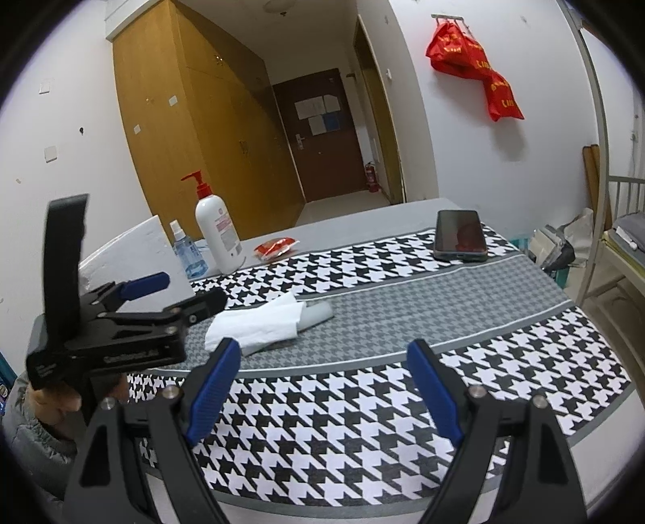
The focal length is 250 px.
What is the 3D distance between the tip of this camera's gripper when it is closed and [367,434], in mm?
83

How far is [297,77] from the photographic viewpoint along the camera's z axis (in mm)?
2849

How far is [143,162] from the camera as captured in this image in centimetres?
124.4

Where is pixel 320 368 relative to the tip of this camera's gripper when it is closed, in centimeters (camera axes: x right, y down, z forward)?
(-0.3, 4.7, 8.0)

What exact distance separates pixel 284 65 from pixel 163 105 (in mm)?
2751

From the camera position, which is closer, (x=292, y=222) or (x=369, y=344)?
(x=369, y=344)

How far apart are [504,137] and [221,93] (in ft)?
6.694

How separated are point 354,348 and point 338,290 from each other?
9.9 cm

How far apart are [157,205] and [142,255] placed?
1529 millimetres

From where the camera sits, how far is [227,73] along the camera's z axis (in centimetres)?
157.1

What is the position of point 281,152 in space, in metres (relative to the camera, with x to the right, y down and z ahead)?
(-0.560, -1.633, 3.001)

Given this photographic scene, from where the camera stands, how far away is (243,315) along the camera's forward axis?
0.281 meters

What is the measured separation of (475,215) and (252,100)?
2744 millimetres

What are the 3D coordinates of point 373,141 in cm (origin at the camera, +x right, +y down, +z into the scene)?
(67.2, -176.8, 290.0)

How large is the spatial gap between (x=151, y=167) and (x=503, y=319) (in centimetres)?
188.5

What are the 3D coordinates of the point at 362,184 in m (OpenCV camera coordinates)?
(0.622, -1.429, 3.700)

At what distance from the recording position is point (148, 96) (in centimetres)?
99.0

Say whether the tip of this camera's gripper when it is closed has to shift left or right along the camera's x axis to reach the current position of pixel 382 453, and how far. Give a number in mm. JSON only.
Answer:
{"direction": "right", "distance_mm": 38}

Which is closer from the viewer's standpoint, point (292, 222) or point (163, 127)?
point (163, 127)

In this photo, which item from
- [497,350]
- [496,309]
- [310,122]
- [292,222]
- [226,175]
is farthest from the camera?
[310,122]

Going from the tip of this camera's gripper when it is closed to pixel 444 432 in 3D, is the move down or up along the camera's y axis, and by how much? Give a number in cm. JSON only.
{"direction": "down", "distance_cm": 1.9}

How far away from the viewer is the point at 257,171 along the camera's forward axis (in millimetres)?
2109

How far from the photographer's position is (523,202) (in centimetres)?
111.2

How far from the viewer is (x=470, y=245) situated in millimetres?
290

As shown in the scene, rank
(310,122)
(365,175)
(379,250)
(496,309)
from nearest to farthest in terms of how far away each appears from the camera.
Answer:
(496,309)
(379,250)
(310,122)
(365,175)

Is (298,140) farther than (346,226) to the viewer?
Yes

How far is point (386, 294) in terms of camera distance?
0.902ft
